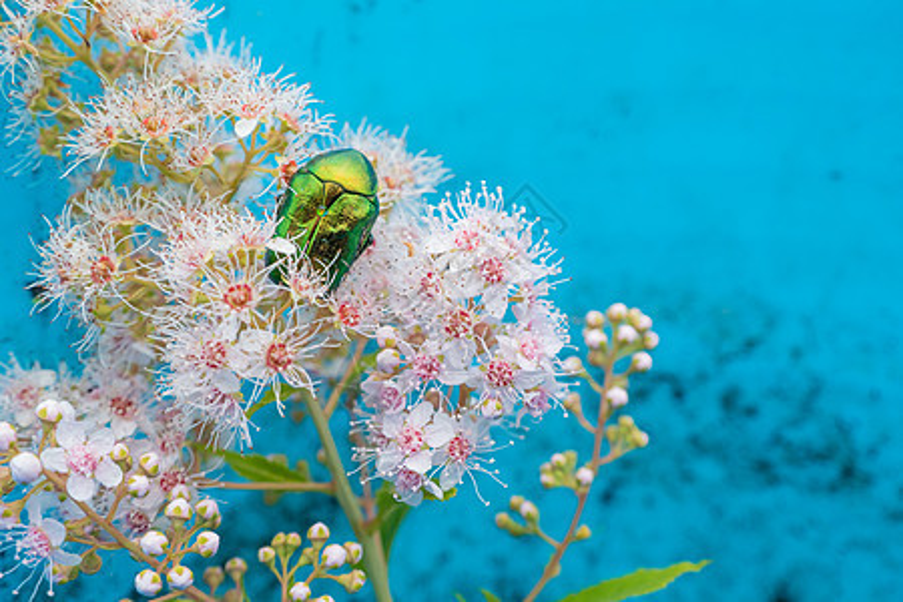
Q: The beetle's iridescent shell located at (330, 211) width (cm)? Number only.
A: 1.2
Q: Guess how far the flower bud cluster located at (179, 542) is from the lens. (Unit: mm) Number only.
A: 159
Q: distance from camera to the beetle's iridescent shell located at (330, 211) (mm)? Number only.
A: 164
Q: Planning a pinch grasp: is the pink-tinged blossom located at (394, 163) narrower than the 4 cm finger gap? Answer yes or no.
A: Yes
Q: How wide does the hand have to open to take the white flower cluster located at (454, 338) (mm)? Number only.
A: 28
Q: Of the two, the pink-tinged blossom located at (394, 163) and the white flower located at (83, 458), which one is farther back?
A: pink-tinged blossom
